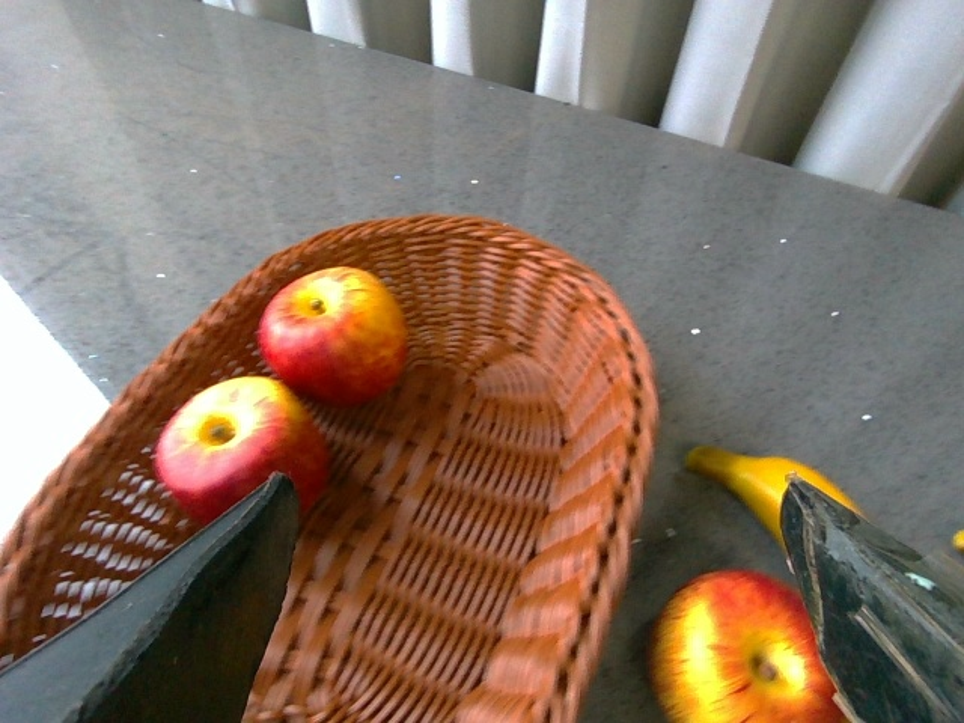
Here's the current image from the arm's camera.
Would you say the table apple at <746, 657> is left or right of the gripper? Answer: Right.
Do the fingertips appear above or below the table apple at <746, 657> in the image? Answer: Above.
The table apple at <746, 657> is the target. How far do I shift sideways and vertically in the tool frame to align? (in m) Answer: Right: 0.089 m / down: 0.133 m.
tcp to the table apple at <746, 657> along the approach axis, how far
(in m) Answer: Approximately 0.060 m.
